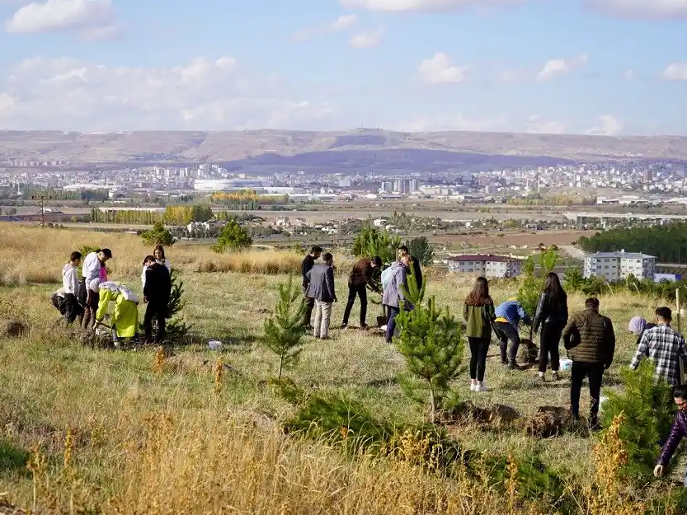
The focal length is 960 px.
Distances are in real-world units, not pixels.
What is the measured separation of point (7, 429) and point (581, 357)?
5.88m

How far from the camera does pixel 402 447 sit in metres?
5.92

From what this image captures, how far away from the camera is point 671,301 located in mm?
27207

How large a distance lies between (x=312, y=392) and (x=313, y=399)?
0.61 metres

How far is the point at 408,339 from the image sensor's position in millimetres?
9997

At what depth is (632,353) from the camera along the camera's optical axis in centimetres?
1559

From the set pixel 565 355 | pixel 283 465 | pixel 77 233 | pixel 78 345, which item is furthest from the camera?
pixel 77 233

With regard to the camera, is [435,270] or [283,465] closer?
[283,465]

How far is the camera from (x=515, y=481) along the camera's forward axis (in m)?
5.35

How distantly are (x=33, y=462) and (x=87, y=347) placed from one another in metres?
7.98

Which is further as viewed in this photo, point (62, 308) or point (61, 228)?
point (61, 228)

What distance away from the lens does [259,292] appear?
910 inches

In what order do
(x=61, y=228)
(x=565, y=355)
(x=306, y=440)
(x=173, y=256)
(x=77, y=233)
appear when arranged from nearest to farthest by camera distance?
(x=306, y=440) < (x=565, y=355) < (x=173, y=256) < (x=77, y=233) < (x=61, y=228)

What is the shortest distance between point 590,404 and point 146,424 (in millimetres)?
5959

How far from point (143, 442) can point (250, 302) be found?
47.2 ft

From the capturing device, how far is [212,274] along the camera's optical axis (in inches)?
1077

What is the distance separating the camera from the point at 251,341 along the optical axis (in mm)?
14798

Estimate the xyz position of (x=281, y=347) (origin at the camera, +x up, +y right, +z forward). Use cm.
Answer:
(-109, -75, 1166)

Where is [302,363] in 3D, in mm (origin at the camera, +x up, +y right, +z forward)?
(-1432, -555, 12938)

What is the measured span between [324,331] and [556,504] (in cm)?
938

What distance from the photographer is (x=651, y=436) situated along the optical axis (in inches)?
294

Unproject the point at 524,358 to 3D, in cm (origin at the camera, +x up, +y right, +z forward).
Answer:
(-151, 271, 1444)
